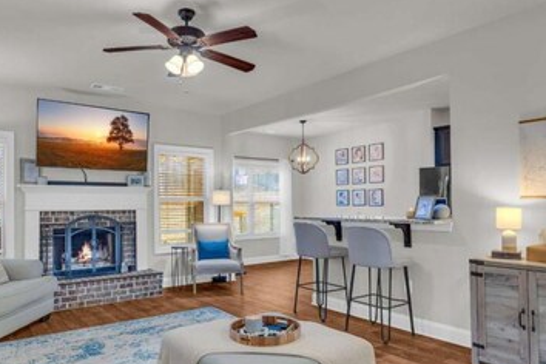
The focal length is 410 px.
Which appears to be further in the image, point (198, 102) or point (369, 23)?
point (198, 102)

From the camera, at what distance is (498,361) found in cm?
304

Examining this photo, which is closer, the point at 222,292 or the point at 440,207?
the point at 440,207

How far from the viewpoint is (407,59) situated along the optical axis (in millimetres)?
4000

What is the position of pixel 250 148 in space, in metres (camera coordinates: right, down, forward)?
(-0.47, -0.62, 7.79)

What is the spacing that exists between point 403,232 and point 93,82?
3.85 m

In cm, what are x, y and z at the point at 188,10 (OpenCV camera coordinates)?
(-62, -123, 293)

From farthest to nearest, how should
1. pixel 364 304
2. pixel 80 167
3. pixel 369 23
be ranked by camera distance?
pixel 80 167 > pixel 364 304 > pixel 369 23

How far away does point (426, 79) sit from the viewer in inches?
153

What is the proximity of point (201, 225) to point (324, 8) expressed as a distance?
3.57 metres

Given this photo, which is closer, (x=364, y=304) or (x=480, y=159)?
(x=480, y=159)

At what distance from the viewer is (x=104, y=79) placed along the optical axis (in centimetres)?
465

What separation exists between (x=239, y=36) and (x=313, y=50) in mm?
1245

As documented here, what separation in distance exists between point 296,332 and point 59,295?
3407 millimetres

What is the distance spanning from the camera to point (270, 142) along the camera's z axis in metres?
8.13

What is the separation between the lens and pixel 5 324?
3.32 metres

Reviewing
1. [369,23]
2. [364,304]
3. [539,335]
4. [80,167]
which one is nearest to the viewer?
[539,335]

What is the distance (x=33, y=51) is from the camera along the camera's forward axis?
373 cm

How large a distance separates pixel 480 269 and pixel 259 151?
17.2 ft

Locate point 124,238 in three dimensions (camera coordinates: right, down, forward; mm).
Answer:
(-2095, 789, 5507)

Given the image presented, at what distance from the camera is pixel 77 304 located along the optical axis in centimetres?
456

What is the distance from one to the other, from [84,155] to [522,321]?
4.89m

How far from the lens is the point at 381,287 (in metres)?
4.24
